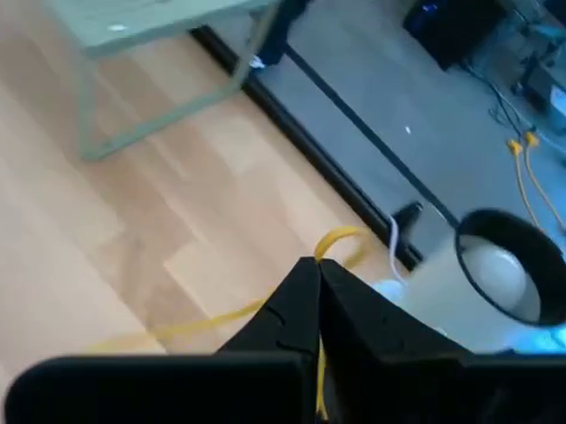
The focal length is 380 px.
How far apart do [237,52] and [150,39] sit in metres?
0.244

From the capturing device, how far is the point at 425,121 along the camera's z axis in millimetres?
2221

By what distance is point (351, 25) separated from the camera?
7.670ft

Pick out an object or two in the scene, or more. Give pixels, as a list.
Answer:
- yellow rubber band (340, 246)

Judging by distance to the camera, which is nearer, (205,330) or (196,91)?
(205,330)

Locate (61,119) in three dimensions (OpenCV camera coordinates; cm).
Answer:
(-22.8, -9.5, 39.3)

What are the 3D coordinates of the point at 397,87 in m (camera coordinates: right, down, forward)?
(0.680, -0.736, 2.254)

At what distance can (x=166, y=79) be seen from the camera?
1.556 feet

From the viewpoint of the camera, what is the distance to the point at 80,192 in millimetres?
370

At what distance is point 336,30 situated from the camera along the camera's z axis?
7.356 feet

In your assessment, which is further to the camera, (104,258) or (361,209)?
(361,209)

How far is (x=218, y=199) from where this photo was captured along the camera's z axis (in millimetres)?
432

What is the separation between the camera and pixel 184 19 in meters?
0.316

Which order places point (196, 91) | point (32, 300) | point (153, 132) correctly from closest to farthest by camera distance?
point (32, 300) → point (153, 132) → point (196, 91)

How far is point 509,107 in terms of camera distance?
2767 mm

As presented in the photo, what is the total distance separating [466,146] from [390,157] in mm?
639

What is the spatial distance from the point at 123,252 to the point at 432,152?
203.8 centimetres

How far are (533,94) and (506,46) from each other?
21.83 inches
